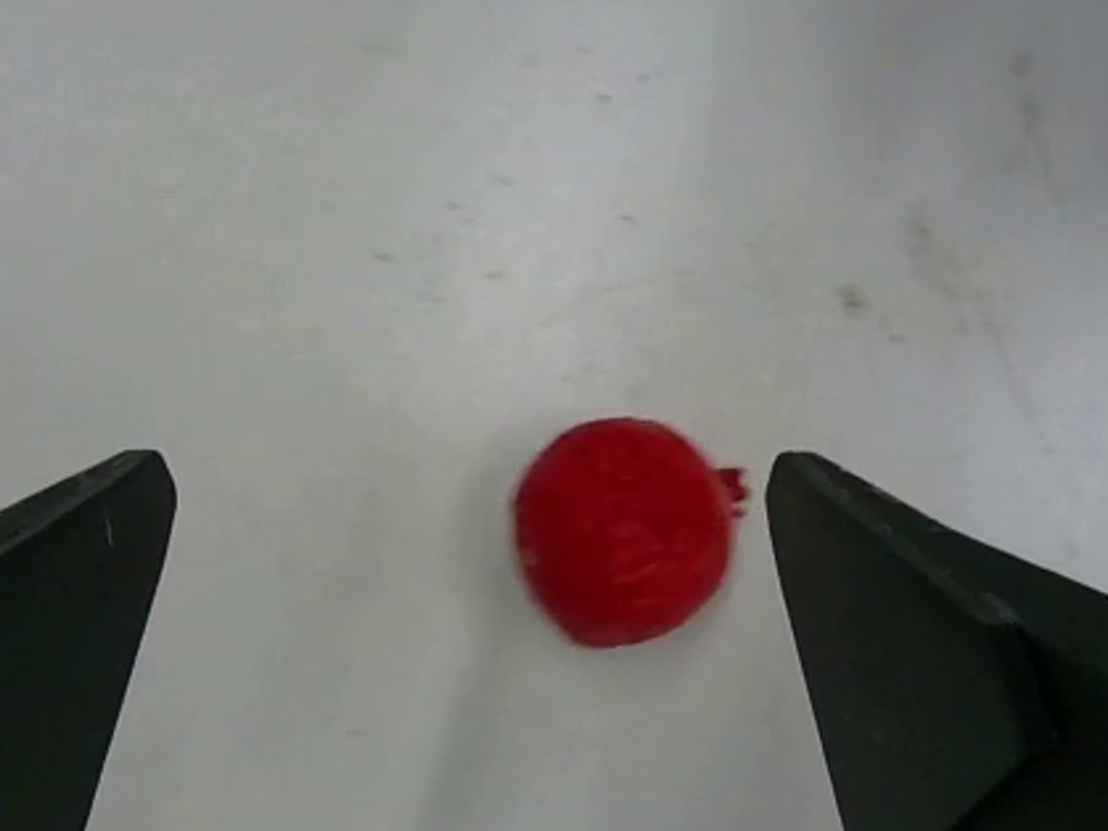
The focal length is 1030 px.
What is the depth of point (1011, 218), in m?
0.337
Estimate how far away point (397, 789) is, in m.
0.342
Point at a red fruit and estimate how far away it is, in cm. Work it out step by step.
Location: (625, 530)
Endpoints: (562, 631), (678, 435)
Size in the image = sqrt((678 - 562)**2 + (631 - 435)**2) = 228 px
Actual size ~ 6.5 cm
Distance from the camera = focal length * actual size / size in the image = 1030 * 6.5 / 228 = 29.4 cm
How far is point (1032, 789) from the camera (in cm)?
7.8
